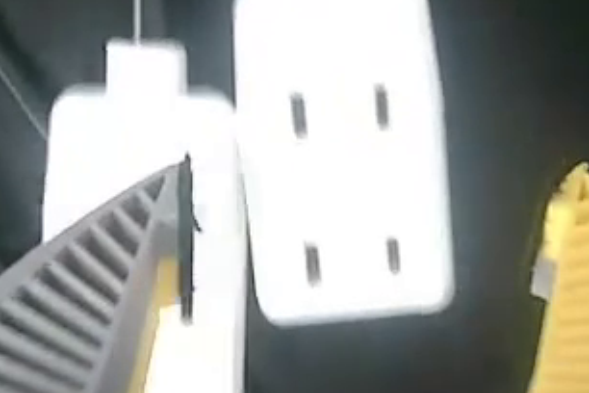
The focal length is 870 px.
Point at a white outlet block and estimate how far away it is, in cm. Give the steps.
Position in the image: (339, 95)
Edge pixels: (240, 128), (441, 114)
Apparent size = sqrt((441 - 240)^2 + (128 - 114)^2) = 201 px
Actual size ≈ 2.8 cm
Distance from the camera = focal length * actual size / apparent size = 870 * 2.8 / 201 = 12.1 cm
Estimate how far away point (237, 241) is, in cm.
12.5
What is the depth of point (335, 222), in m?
0.122
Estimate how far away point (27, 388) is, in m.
0.086
